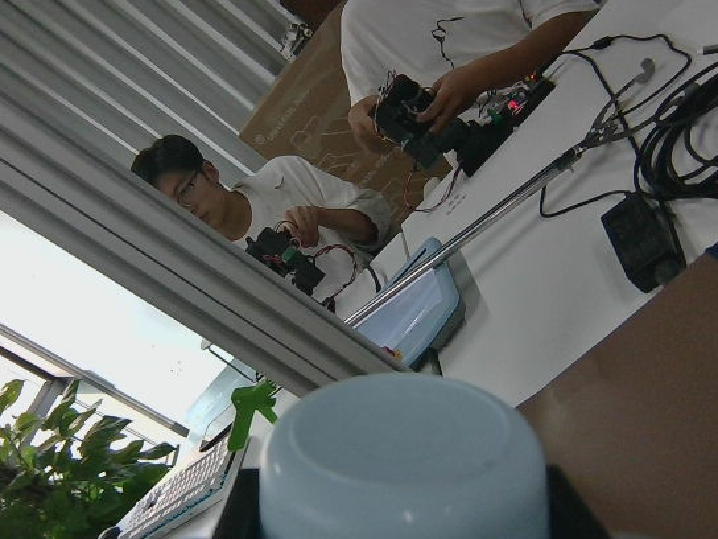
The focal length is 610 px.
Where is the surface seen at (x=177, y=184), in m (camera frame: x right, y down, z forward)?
(-0.422, -0.198, 1.424)

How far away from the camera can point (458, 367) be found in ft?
2.460

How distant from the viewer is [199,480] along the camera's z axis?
1137 mm

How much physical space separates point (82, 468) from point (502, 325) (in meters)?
2.533

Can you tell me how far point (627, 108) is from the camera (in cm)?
78.5

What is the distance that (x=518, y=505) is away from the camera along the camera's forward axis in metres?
0.109

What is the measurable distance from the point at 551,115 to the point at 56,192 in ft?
2.516

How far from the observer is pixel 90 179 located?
37.5cm

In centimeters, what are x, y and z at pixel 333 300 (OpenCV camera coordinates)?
(-5.1, 6.1, 121.0)

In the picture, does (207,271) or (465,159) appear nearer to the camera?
(207,271)

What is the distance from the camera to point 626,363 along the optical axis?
1.476 feet

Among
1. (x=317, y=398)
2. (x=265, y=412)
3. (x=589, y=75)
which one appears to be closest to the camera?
(x=317, y=398)

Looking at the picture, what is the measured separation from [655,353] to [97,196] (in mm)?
391

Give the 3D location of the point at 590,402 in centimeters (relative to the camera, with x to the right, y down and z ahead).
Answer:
(17.1, 9.8, 45.4)

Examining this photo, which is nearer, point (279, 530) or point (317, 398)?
point (279, 530)

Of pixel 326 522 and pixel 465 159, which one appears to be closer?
pixel 326 522

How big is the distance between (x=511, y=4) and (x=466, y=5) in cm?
9.3

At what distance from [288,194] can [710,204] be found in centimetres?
105.5

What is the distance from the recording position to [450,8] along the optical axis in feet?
4.338

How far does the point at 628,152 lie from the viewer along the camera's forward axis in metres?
0.733

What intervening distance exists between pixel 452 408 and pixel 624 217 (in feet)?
1.821

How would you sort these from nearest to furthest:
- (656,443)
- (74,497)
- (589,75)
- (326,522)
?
(326,522) < (656,443) < (589,75) < (74,497)

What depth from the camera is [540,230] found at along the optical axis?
2.577 ft
